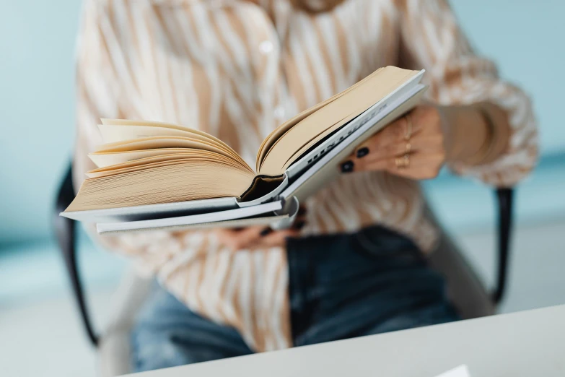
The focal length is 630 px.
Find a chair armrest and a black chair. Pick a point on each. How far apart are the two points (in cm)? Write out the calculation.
Chair armrest: pixel (70, 249), depth ≈ 72.9 cm
Black chair: pixel (78, 289), depth ≈ 76.8 cm
Offset across the image ≈ 5.3 cm
Depth offset = 76.8 - 72.9 = 3.9 cm
Straight-line distance = sqrt(offset across the image^2 + depth offset^2) = sqrt(5.3^2 + 3.9^2) = 6.6 cm
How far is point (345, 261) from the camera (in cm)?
73.1
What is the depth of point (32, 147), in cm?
97.0
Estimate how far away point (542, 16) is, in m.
0.97
